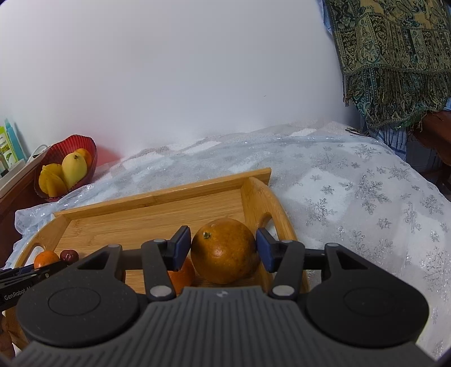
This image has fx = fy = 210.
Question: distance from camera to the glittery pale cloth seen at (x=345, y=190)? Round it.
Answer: Around 24cm.

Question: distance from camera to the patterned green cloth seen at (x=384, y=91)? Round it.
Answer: Around 34cm.

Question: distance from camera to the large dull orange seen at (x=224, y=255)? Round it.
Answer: Around 12cm.

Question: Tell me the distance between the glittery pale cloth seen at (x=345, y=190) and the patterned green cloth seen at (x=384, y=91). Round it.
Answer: About 32cm, straight-line.

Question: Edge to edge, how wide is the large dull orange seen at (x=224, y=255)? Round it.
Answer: Maybe 4cm.

